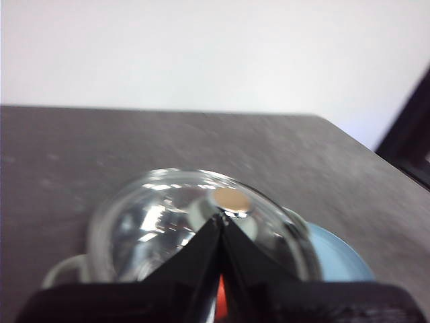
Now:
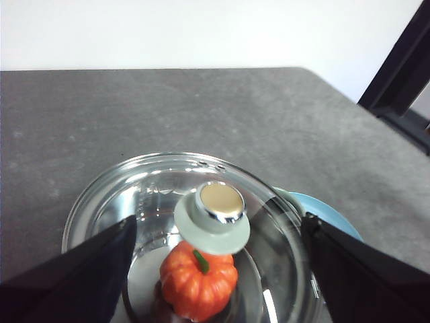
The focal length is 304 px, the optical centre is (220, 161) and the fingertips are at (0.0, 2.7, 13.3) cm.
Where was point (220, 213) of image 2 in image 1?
[229, 210]
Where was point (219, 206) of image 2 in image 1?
[229, 205]
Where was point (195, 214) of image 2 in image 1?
[207, 212]
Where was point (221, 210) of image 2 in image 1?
[231, 208]
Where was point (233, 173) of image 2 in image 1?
[243, 188]
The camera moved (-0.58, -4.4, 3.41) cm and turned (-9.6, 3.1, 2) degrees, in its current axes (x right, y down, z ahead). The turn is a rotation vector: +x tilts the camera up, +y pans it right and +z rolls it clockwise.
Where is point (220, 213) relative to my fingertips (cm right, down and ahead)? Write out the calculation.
Same point in image 1: (229, 210)
Lens distortion: small
With the camera's turn undone = (229, 210) rotated by (9.6, -3.1, -2) degrees = (213, 159)
Shift in y = 159 − 213 = -54 px
Pixels from centre = 159 − 161 = -2 px
Depth = (focal length × move down − pixels from centre × move ahead) ÷ shift = (304 × (-4.4) − (-2) × 3.41) ÷ (-54) = (-1337.6 − (-6.82)) ÷ (-54) = -1330.78 ÷ (-54) = 24.6 cm
Right of the camera = (x − centre x) × depth ÷ focal length = (220 − 220) × 24.6 ÷ 304 = 0.0 cm
Down from the camera = (y − centre y) × depth ÷ focal length = (213 − 161) × 24.6 ÷ 304 = 4.2 cm
Offset = (right, down, depth) − fingertips = (0.0, 4.2, 24.6) − (0.0, 2.7, 13.3) = (0.0, 1.5, 11.3) cm
If I closed now, would that point be between the fingertips? no
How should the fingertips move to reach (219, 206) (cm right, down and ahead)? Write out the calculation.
Same point in image 1: (229, 205)
Lens distortion: small
With the camera's turn undone = (229, 205) rotated by (9.6, -3.1, -2) degrees = (213, 154)
Shift in y = 154 − 206 = -52 px
Pixels from centre = 154 − 161 = -7 px
Depth = (focal length × move down − pixels from centre × move ahead) ÷ shift = (304 × (-4.4) − (-7) × 3.41) ÷ (-52) = (-1337.6 − (-23.87)) ÷ (-52) = -1313.73 ÷ (-52) = 25.3 cm
Right of the camera = (x − centre x) × depth ÷ focal length = (219 − 220) × 25.3 ÷ 304 = -0.1 cm
Down from the camera = (y − centre y) × depth ÷ focal length = (206 − 161) × 25.3 ÷ 304 = 3.7 cm
Offset = (right, down, depth) − fingertips = (-0.1, 3.7, 25.3) − (0.0, 2.7, 13.3) = (-0.1, 1.0, 12.0) cm
If I closed now, would that point be between the fingertips? no
